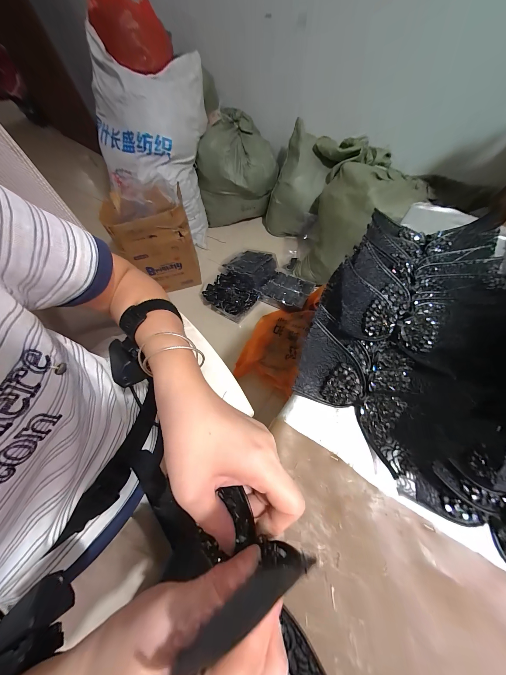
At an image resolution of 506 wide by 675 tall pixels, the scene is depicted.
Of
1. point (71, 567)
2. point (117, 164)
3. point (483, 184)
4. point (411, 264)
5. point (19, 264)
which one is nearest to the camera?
point (19, 264)

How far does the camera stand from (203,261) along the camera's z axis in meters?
1.380

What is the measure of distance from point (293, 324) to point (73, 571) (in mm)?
947

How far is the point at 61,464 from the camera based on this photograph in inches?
9.22

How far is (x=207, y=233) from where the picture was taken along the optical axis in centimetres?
149.7

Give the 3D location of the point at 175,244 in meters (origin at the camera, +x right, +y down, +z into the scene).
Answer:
(-0.373, -0.445, 1.076)

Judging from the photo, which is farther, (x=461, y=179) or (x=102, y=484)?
(x=461, y=179)

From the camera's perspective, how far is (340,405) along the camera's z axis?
29.6 cm

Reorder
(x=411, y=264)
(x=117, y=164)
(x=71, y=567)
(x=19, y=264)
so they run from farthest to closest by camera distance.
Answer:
(x=117, y=164) → (x=411, y=264) → (x=71, y=567) → (x=19, y=264)

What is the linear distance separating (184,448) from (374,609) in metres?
0.252

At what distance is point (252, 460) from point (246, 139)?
1.567 metres

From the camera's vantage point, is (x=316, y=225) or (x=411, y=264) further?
(x=316, y=225)

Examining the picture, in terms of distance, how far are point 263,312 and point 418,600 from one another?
3.569 feet

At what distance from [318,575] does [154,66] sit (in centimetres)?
161.0

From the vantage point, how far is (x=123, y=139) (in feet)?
3.511

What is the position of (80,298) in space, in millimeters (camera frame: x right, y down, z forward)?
(-188, -42, 244)

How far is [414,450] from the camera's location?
248mm

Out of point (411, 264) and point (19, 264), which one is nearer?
point (19, 264)

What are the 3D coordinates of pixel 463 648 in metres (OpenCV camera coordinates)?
(0.187, 0.275, 0.200)

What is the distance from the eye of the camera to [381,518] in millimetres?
243

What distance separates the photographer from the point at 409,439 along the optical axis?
25.5 centimetres

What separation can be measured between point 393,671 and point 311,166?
1516mm

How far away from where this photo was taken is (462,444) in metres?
0.228
